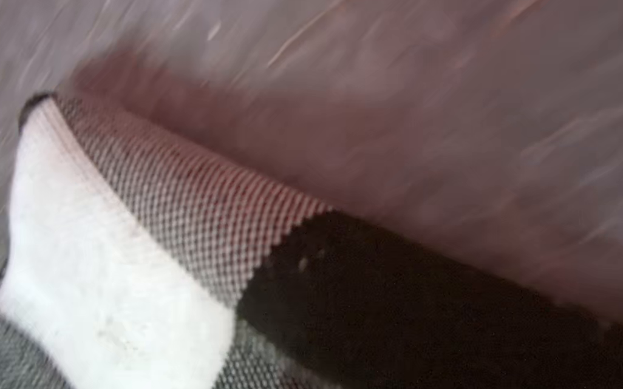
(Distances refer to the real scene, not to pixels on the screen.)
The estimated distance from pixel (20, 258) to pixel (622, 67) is 6.9 inches.
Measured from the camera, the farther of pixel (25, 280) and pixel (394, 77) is pixel (25, 280).
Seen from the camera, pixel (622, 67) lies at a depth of 3.1 inches.
